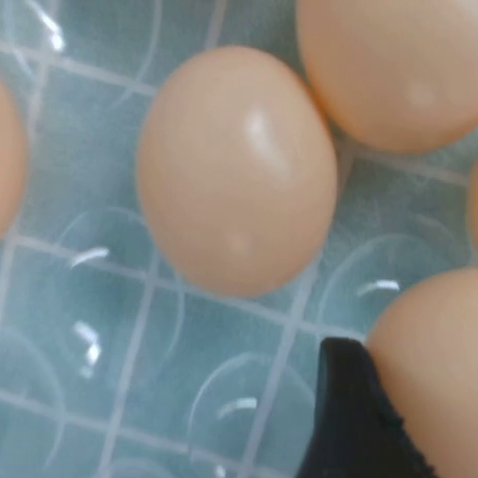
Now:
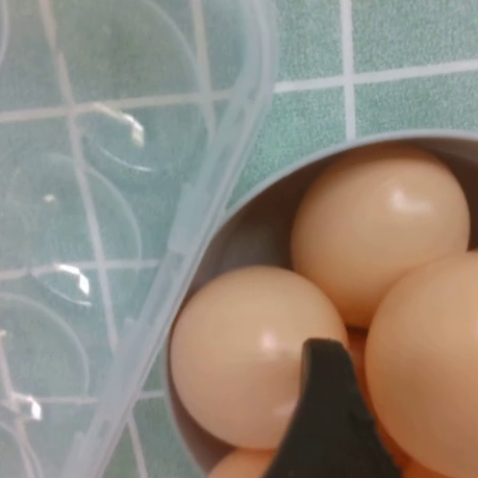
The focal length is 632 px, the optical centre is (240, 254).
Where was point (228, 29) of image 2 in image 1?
out of view
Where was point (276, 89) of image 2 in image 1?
out of view
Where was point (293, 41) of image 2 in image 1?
out of view
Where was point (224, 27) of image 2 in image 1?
out of view
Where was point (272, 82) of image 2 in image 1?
out of view
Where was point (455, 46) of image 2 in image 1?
out of view
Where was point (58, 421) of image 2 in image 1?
out of view
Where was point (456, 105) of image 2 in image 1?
out of view
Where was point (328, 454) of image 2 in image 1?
on the gripper
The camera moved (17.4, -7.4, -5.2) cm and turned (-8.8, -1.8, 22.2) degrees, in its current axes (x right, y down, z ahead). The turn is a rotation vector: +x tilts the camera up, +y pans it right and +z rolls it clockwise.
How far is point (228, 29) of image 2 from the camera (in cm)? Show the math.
Match in image 1: out of view, so can't triangulate
Depth by eye ~ 16.8 cm
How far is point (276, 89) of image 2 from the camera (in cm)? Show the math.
Match in image 1: out of view, so can't triangulate
Depth by eye ~ 17.4 cm
